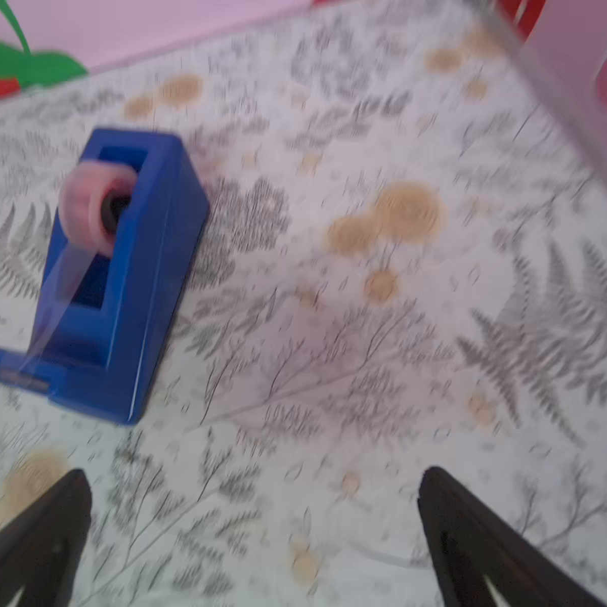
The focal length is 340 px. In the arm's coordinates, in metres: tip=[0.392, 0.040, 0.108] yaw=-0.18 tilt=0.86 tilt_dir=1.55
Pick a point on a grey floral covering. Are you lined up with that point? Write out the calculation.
Grey floral covering: at (428, 310)
Going straight down, the gripper lands at: (289, 468)
Offset right in the picture ≈ 0.087 m
Offset up in the picture ≈ 0.082 m
Picture right, in the arm's axes = (cos(yaw), sin(yaw)) = (cos(-0.18), sin(-0.18)) = (0.984, -0.179)
Picture up, in the arm's axes = (-sin(yaw), cos(yaw)) = (0.179, 0.984)
Move = offset right * picture right + offset up * picture up = 0.087 * (0.984, -0.179) + 0.082 * (0.179, 0.984) = (0.100, 0.065) m
Goal = tip + move = (0.392, 0.040) + (0.100, 0.065) = (0.492, 0.105) m
Length of the move = sqrt(0.100^2 + 0.065^2) = 0.119 m
Lined up (within 0.02 m)? 0.119 >= 0.02, so no
